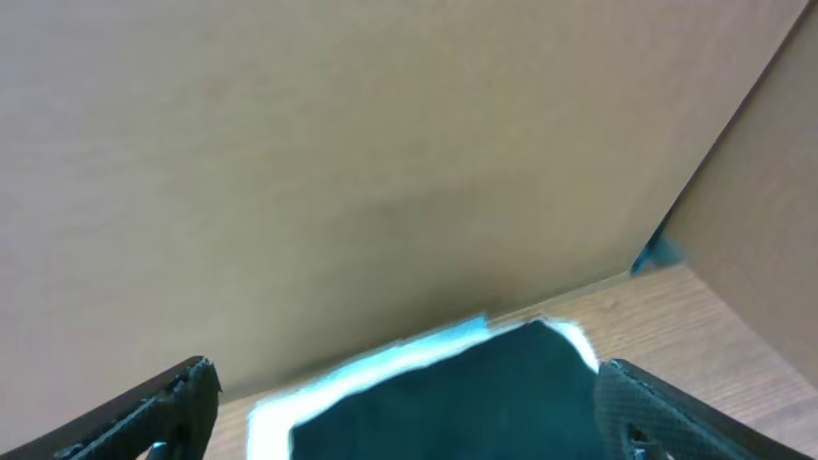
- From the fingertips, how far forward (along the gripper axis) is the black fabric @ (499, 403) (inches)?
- 7.3 inches.
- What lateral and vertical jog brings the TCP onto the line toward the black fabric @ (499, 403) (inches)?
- Right by 3.1 inches, down by 8.2 inches.
